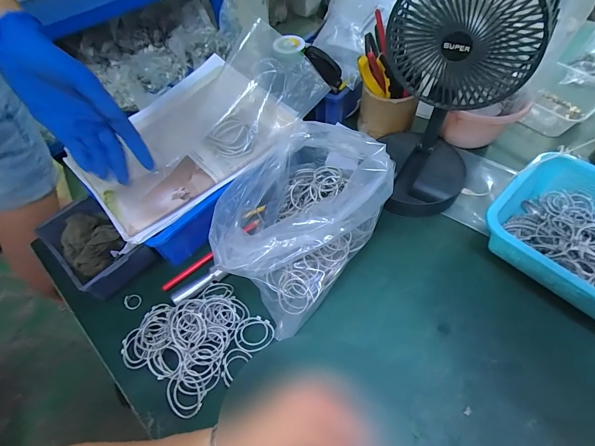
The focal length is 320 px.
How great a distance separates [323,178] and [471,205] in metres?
0.25

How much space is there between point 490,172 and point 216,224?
48.0 centimetres

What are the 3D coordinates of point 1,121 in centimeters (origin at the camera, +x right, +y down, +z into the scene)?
(-55.7, -19.2, 59.4)

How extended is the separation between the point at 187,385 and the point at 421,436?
0.26m

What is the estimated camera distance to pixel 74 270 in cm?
39.5

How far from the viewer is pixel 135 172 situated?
0.37 m

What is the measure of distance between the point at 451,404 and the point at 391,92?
0.44m

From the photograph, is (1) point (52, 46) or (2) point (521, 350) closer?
(1) point (52, 46)

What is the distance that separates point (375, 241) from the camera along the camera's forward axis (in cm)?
47.2

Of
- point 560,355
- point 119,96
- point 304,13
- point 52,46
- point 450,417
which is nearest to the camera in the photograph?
point 52,46

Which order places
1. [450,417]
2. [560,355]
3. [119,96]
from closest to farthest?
[450,417], [560,355], [119,96]

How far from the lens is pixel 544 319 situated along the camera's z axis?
39.5 centimetres

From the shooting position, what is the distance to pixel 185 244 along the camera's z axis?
43.5 centimetres

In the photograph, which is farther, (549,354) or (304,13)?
(304,13)

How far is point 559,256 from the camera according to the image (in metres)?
0.39

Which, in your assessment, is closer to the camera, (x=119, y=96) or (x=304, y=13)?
(x=119, y=96)

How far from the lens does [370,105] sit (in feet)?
1.76

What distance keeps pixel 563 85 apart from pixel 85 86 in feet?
2.75

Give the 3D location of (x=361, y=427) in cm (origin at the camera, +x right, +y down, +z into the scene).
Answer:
(6.6, 20.9, 32.2)

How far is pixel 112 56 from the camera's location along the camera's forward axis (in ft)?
4.79

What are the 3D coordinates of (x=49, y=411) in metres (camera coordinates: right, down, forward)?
(-0.864, 0.658, 1.099)

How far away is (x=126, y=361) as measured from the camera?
384mm

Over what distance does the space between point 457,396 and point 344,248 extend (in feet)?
0.68
